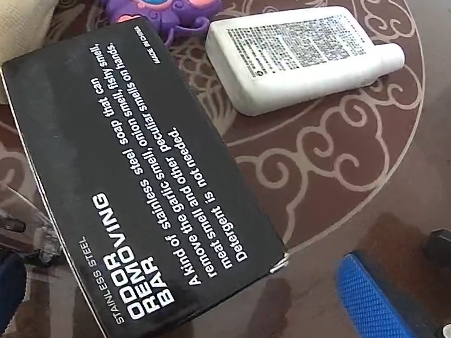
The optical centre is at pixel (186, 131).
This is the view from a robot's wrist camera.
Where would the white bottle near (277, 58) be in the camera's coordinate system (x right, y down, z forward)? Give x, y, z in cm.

[4.4, -3.9, 15.7]

